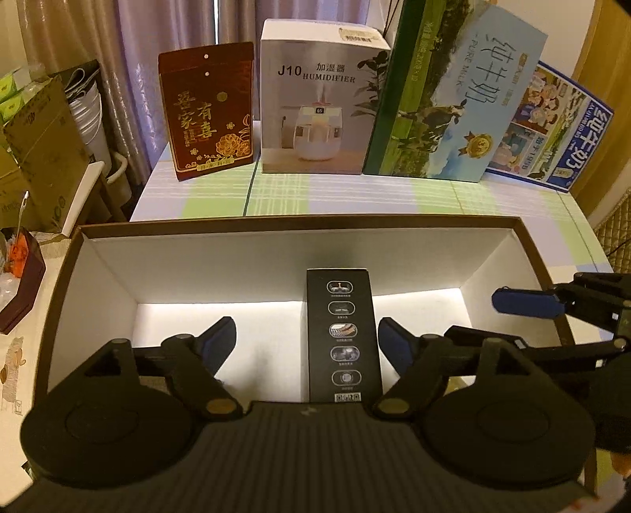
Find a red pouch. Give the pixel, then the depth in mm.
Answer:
(207, 113), 298 mm

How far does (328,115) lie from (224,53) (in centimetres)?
13.6

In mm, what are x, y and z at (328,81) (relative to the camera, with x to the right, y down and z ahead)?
(21, -178, 274)

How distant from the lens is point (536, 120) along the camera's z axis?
1.104 feet

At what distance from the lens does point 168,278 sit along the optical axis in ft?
0.708

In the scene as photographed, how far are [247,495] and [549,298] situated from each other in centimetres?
18.8

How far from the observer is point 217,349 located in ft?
0.385

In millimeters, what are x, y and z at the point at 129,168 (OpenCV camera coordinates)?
(-904, -412, 1255)

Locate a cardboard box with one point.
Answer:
(47, 150)

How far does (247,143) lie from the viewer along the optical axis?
356mm

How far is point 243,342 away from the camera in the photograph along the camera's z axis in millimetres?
244

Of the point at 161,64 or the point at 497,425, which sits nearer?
the point at 497,425

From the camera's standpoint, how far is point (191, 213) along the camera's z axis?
12.87 inches

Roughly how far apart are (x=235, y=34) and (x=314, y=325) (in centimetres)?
116.4

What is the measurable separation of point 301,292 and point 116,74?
1.287 metres

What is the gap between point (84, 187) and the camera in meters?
0.818

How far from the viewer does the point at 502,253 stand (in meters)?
0.219

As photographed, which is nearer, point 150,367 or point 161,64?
point 150,367

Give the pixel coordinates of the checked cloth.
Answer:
[316, 193]

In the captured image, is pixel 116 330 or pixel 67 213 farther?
pixel 67 213
